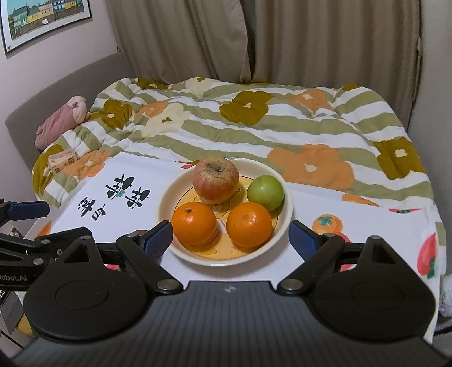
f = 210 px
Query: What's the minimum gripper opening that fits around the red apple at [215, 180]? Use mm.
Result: 69
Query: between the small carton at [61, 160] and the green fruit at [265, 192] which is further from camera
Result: small carton
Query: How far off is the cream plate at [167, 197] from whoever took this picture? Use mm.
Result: 329
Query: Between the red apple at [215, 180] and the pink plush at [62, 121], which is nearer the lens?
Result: red apple
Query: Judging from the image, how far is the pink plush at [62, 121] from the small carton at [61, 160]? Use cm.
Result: 29.8
